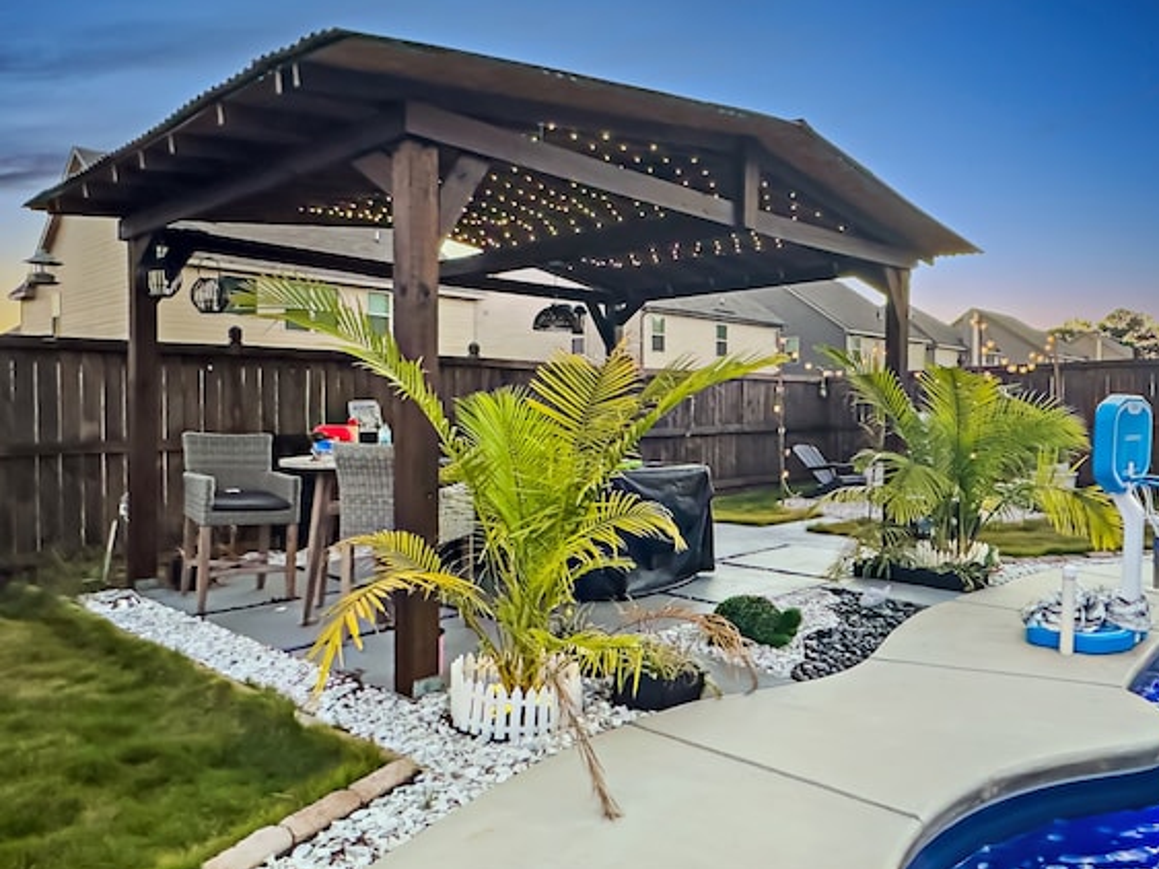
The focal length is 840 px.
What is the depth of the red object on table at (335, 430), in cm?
590.2
